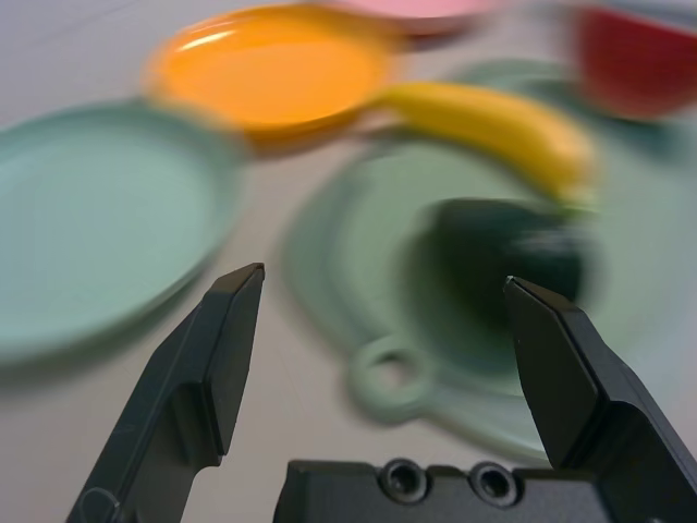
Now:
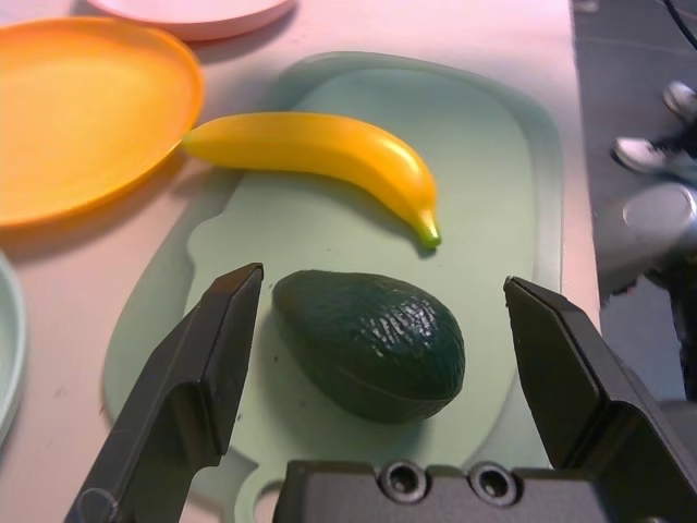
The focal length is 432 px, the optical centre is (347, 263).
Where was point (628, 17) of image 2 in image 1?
out of view
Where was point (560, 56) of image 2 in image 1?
out of view
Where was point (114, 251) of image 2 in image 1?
[306, 162]
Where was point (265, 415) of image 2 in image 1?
[397, 304]
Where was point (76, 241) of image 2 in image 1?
[280, 150]
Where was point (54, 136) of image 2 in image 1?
[281, 76]
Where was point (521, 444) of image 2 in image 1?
hidden
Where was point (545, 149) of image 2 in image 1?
out of view
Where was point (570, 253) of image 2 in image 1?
out of view
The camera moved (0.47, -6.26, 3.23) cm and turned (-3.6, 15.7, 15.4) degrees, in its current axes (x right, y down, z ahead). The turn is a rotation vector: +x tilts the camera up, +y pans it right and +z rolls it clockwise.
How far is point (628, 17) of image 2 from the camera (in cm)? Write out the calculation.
Match in image 1: out of view, so can't triangulate
Estimated depth ≈ 191.0 cm
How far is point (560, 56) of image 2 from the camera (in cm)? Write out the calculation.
Match in image 1: out of view, so can't triangulate
Estimated depth ≈ 37.8 cm
